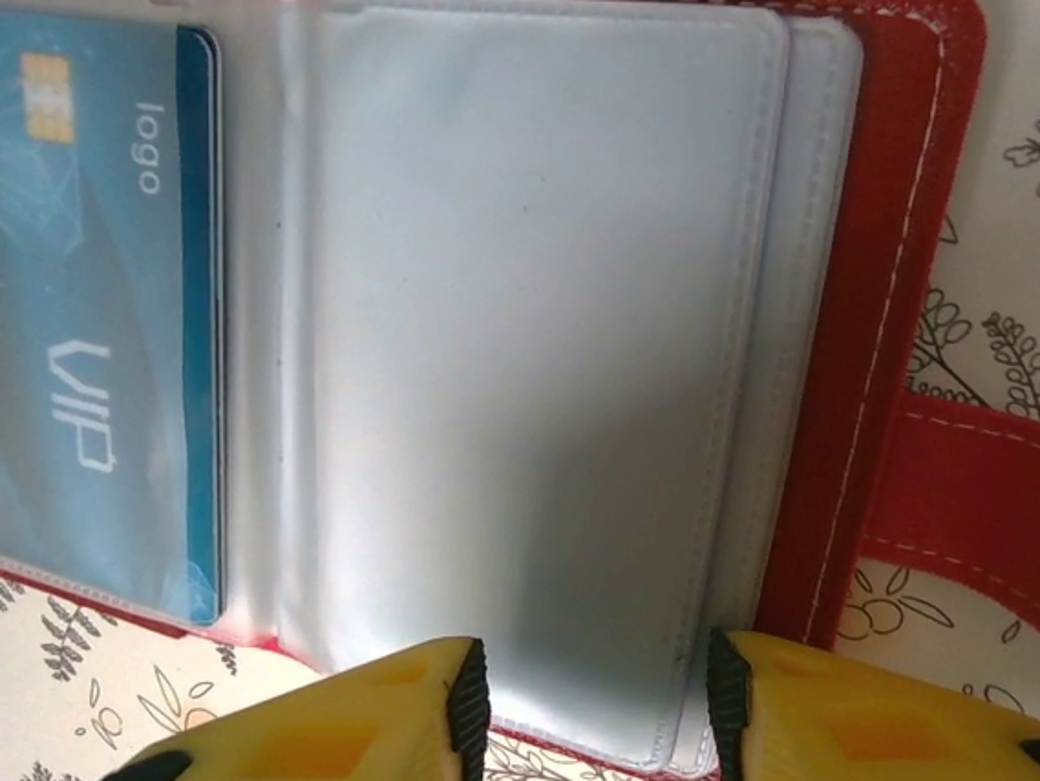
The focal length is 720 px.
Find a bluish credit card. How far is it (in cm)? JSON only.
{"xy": [106, 101], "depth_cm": 9.4}
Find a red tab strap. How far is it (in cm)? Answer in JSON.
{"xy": [1017, 509], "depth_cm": 8.3}
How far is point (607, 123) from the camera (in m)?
0.076
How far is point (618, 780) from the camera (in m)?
0.109
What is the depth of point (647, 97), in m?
0.074
